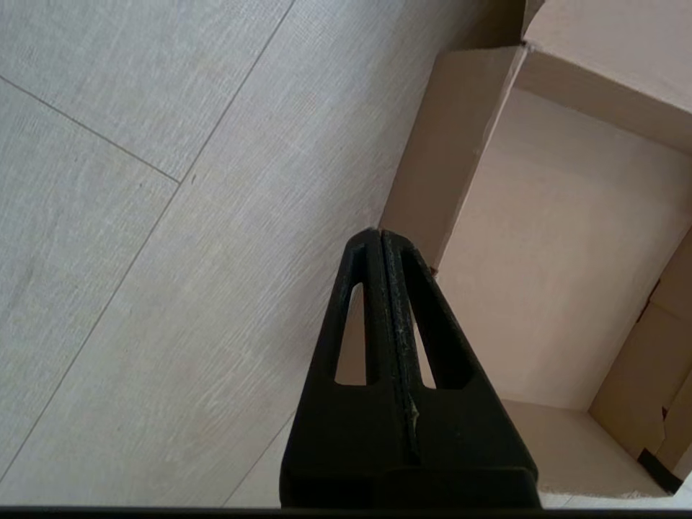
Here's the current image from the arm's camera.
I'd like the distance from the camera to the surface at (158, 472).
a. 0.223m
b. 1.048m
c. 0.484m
c
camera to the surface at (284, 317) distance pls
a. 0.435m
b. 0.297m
a
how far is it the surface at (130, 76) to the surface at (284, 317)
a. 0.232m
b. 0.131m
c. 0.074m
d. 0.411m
a
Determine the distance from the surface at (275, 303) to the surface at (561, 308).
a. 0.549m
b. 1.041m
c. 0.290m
c
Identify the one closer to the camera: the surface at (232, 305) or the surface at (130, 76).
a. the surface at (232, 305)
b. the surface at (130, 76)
b
